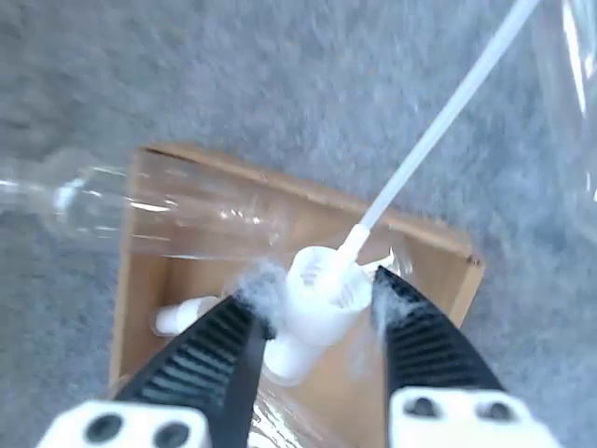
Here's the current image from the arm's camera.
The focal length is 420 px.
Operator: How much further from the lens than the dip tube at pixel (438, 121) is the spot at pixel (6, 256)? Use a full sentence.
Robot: Subtracting the depth of the dip tube at pixel (438, 121) from that of the spot at pixel (6, 256) gives 8.8 cm.
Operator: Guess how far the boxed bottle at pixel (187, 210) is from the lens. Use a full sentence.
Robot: The picture puts the boxed bottle at pixel (187, 210) at a depth of 22.5 cm.
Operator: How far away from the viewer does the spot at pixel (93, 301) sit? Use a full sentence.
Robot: Relative to the camera, the spot at pixel (93, 301) sits at a depth of 26.8 cm.
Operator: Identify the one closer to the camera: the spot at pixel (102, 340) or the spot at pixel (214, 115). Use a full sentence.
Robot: Between the spot at pixel (102, 340) and the spot at pixel (214, 115), the lens is nearest to the spot at pixel (214, 115).
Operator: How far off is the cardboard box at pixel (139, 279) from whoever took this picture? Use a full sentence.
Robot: The depth of the cardboard box at pixel (139, 279) is 22.1 cm.
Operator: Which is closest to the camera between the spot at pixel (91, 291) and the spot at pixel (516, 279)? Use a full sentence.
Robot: Of the spot at pixel (91, 291) and the spot at pixel (516, 279), the shallower in depth is the spot at pixel (516, 279).
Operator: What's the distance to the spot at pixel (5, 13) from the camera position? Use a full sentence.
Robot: In camera coordinates, the spot at pixel (5, 13) has a depth of 21.6 cm.
